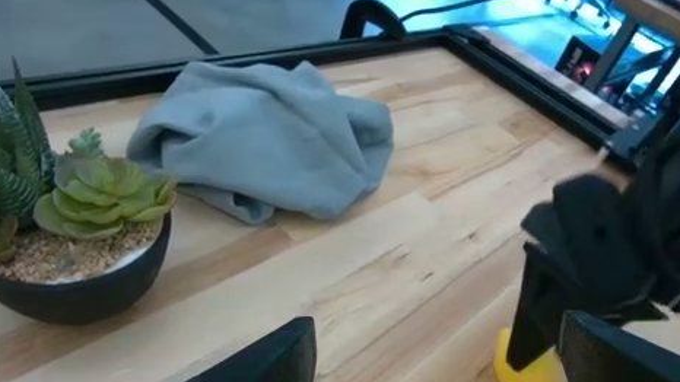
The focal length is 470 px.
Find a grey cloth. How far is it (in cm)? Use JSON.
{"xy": [266, 143], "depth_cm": 36.8}
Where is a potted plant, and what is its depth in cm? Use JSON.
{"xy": [56, 219], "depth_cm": 23.9}
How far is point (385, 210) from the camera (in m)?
0.436
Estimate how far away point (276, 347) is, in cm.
8.6
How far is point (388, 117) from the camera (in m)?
0.491
